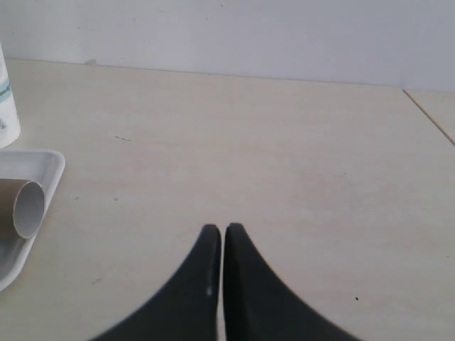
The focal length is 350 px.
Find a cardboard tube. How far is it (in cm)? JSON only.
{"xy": [23, 198], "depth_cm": 30.8}
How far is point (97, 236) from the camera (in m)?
0.331
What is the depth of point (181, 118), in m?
0.528
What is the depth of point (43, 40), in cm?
64.8
